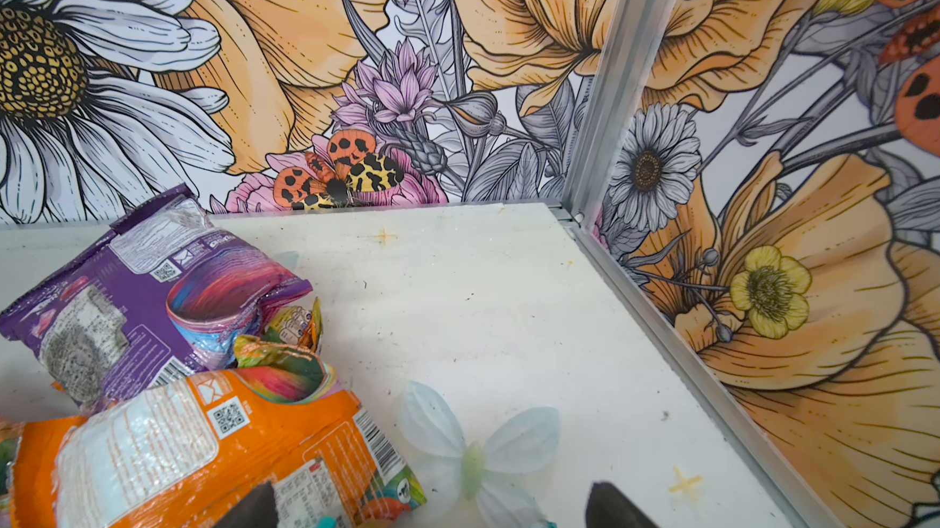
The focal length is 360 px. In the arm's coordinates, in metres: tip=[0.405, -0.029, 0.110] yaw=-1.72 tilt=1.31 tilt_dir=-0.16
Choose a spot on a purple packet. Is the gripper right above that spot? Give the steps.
Purple packet: pixel (138, 316)
Where the gripper would land: below the image
Offset right in the image ~ -0.153 m
Offset up in the image ~ 0.102 m
Image right, in the arm's axes = (cos(yaw), sin(yaw)) = (cos(-1.72), sin(-1.72)) = (-0.149, -0.989)
Image up, in the arm's axes = (-sin(yaw), cos(yaw)) = (0.989, -0.149)
Move = offset right * image right + offset up * image up = -0.153 * (-0.149, -0.989) + 0.102 * (0.989, -0.149) = (0.124, 0.136) m
New position = tip + move = (0.405, -0.029) + (0.124, 0.136) = (0.529, 0.107) m
Length of the move = sqrt(0.124**2 + 0.136**2) = 0.184 m
Lined up (within 0.02 m)? 0.184 >= 0.02, so no
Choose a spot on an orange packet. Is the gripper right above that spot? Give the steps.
Orange packet: pixel (148, 470)
Where the gripper would land: below the image
Offset right in the image ~ -0.102 m
Offset up in the image ~ 0.024 m
Image right, in the arm's axes = (cos(yaw), sin(yaw)) = (cos(-1.72), sin(-1.72)) = (-0.149, -0.989)
Image up, in the arm's axes = (-sin(yaw), cos(yaw)) = (0.989, -0.149)
Move = offset right * image right + offset up * image up = -0.102 * (-0.149, -0.989) + 0.024 * (0.989, -0.149) = (0.039, 0.097) m
New position = tip + move = (0.405, -0.029) + (0.039, 0.097) = (0.444, 0.068) m
Length of the move = sqrt(0.039**2 + 0.097**2) = 0.105 m
Lined up (within 0.02 m)? 0.105 >= 0.02, so no
